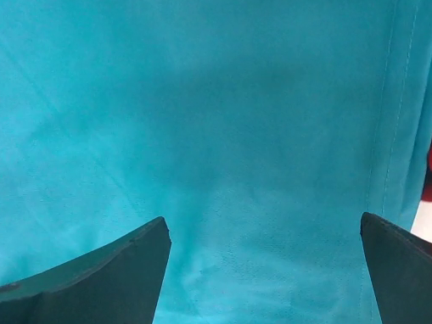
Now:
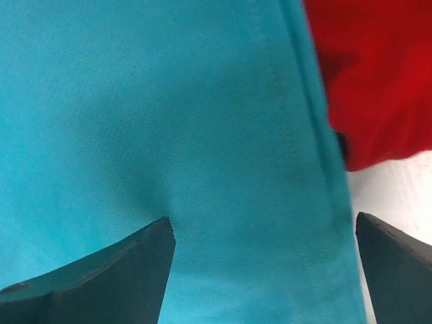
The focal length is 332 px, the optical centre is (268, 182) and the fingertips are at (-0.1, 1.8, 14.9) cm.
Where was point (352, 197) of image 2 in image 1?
[416, 222]
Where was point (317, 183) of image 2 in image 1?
[396, 204]
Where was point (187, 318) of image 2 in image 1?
[237, 289]
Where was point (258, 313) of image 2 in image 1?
[306, 297]
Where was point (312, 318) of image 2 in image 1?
[348, 311]
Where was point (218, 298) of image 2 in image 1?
[275, 279]
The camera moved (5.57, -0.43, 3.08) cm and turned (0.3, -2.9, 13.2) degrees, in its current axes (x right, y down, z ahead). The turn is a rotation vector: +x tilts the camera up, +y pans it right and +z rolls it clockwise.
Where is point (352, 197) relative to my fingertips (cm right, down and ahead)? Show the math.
Same point in image 1: (416, 222)
Lens distortion: small
Without the rotation = (416, 222) rotated by (-0.3, 2.9, -13.2) degrees = (442, 187)
Shift in x = 442 - 352 = 90 px
Pixels from centre = 442 - 268 = 174 px
Depth = (focal length * move right - pixels from centre * move ahead) / shift = (332 * 5.57 - 174 * 3.08) / 90 = (1849.24 - 535.92) / 90 = 1313.32 / 90 = 14.6 cm
Right of the camera = (x - centre x) * depth / focal length = (352 - 268) * 14.6 / 332 = 3.7 cm
Down from the camera = (y - centre y) * depth / focal length = (197 - 182) * 14.6 / 332 = 0.7 cm
Offset = (right, down, depth) - fingertips = (3.7, 0.7, 14.6) - (-0.1, 1.8, 14.9) = (3.8, -1.1, -0.3) cm
Between the fingers? maybe
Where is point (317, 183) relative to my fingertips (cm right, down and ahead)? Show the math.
Same point in image 1: (396, 204)
Lens distortion: small
Without the rotation = (396, 204) rotated by (-0.3, 2.9, -13.2) degrees = (417, 174)
Shift in x = 417 - 317 = 100 px
Pixels from centre = 417 - 268 = 149 px
Depth = (focal length * move right - pixels from centre * move ahead) / shift = (332 * 5.57 - 149 * 3.08) / 100 = (1849.24 - 458.92) / 100 = 1390.32 / 100 = 13.9 cm
Right of the camera = (x - centre x) * depth / focal length = (317 - 268) * 13.9 / 332 = 2.1 cm
Down from the camera = (y - centre y) * depth / focal length = (183 - 182) * 13.9 / 332 = 0.0 cm
Offset = (right, down, depth) - fingertips = (2.1, 0.0, 13.9) - (-0.1, 1.8, 14.9) = (2.2, -1.8, -1.0) cm
Between the fingers? no
